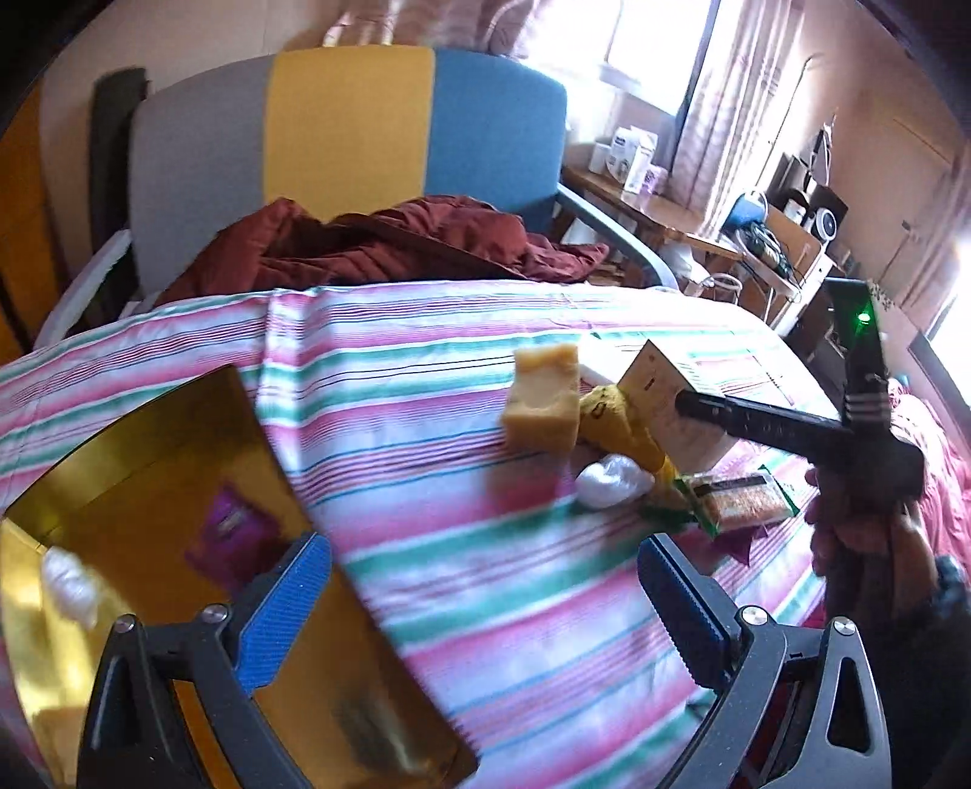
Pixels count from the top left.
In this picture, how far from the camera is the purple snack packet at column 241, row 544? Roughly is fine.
Approx. 17 cm
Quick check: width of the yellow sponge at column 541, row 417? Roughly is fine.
Approx. 5 cm
